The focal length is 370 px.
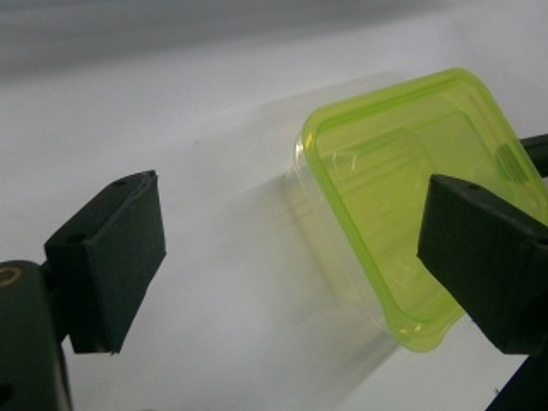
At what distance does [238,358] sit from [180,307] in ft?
0.116

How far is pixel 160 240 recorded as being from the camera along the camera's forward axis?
10.4 centimetres

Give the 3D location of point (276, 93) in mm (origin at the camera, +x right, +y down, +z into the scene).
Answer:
(1, -68, 226)

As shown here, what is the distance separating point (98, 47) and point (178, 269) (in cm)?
12.0

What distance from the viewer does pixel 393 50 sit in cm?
28.5

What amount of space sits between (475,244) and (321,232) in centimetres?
12.1

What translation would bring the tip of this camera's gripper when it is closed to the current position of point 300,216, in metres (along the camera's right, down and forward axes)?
(0.012, 0.011, 0.098)

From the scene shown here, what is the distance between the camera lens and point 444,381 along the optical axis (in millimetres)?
211

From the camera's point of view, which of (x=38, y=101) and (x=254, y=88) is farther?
(x=254, y=88)

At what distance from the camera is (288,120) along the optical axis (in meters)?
0.223

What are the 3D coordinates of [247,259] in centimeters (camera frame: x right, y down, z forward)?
(-1.3, 2.7, 18.4)

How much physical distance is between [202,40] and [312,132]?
0.098 metres

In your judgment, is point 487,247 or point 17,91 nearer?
point 487,247

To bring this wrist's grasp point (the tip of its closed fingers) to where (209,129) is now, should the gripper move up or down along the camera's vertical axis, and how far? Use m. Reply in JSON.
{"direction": "up", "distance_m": 0.036}

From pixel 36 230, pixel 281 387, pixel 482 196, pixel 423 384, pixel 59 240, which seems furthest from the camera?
pixel 423 384

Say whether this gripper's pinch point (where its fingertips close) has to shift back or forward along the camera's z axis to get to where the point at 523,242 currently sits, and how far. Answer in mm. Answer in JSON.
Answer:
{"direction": "back", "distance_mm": 32}

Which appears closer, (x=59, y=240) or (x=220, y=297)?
(x=59, y=240)

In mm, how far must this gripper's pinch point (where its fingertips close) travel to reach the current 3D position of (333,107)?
86

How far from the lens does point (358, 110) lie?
0.606 ft

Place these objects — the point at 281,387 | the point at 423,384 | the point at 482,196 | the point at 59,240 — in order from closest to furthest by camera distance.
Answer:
the point at 59,240, the point at 482,196, the point at 281,387, the point at 423,384

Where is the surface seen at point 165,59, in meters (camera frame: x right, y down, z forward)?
(-0.059, -0.079, 0.200)

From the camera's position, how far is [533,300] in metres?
0.077

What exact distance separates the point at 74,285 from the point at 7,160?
11.5cm

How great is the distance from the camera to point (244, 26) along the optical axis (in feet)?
0.756

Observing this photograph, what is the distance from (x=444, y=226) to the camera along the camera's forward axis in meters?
0.100

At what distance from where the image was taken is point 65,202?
157 mm

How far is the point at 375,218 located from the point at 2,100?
197 mm
